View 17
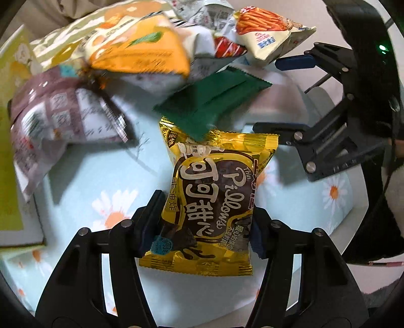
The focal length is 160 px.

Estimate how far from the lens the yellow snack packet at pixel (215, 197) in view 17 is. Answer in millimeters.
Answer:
approx. 87mm
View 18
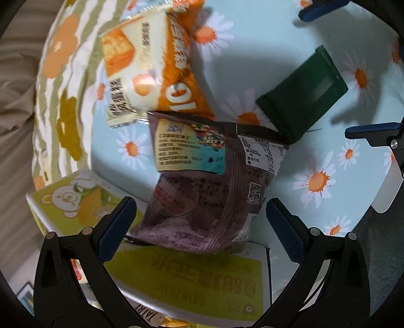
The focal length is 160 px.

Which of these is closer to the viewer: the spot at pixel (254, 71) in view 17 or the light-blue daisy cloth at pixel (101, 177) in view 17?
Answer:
the light-blue daisy cloth at pixel (101, 177) in view 17
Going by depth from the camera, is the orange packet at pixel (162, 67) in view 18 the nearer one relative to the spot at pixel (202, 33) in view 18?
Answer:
yes
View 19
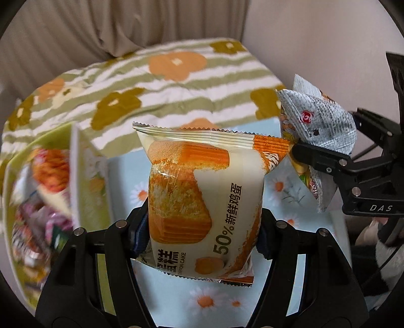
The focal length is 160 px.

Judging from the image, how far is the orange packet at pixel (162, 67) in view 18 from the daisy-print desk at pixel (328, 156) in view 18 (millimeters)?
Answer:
approx. 174mm
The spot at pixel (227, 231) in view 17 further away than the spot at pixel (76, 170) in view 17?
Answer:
no
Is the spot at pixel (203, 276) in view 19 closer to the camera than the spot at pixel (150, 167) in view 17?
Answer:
yes
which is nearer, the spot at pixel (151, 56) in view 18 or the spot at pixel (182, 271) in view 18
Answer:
the spot at pixel (151, 56) in view 18
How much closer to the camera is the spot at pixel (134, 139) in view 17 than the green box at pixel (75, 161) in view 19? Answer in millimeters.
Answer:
20mm
